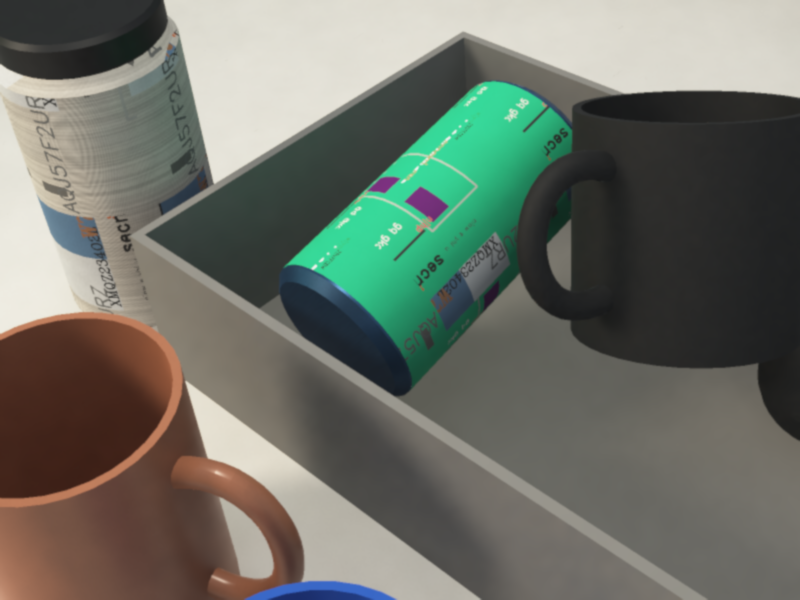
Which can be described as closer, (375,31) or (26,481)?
(26,481)

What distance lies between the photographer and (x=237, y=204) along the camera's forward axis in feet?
1.591

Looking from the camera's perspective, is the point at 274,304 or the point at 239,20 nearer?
the point at 274,304

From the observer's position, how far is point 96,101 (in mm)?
439

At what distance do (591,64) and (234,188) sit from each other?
0.899 feet

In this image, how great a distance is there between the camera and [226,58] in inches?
27.69

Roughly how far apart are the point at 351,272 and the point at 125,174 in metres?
0.118

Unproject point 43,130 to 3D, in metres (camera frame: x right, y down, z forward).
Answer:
(-0.140, -0.067, 0.450)

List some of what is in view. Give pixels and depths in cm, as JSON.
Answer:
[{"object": "mug", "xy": [136, 509], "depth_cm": 33.7}]

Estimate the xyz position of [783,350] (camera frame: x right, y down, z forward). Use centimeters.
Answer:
(13.0, 1.7, 38.7)

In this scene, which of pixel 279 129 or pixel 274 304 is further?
pixel 279 129

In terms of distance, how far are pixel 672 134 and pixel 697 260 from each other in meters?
0.042

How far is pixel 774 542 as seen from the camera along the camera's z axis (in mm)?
409

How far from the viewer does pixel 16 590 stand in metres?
0.350

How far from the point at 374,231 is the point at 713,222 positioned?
12.0 cm

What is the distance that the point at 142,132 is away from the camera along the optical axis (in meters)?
0.456

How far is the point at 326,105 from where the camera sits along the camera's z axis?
65.4 cm

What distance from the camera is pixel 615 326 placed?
38.9cm
